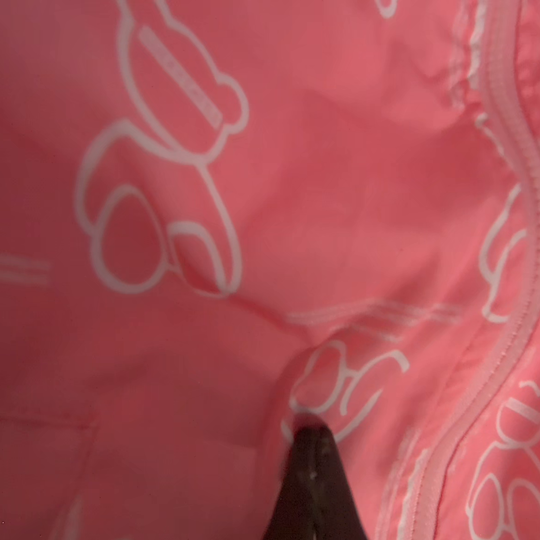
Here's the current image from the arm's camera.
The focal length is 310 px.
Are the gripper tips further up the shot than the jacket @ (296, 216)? no
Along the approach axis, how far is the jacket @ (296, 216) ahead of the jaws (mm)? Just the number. 17
